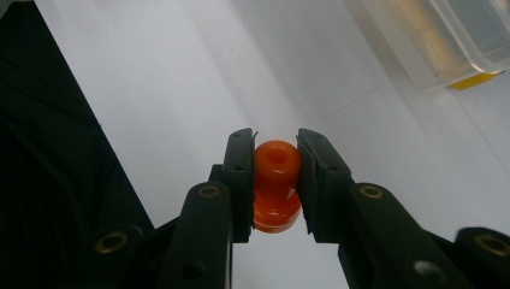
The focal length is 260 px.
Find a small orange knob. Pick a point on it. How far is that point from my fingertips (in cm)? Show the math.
Where the fingertips would meet: at (275, 159), depth ≈ 11.2 cm
Small orange knob: at (277, 183), depth ≈ 9.4 cm
Ahead = object depth − fingertip depth = 9.4 − 11.2 = -1.8 cm
Right of the fingertips ≈ -0.1 cm
Down from the fingertips ≈ 0.8 cm
Distance = √(ahead² + right² + down²) = √((-1.8)² + (-0.1)² + 0.8²) = 2.0 cm
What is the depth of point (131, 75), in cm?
29.8
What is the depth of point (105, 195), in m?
0.37
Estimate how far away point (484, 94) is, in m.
0.27
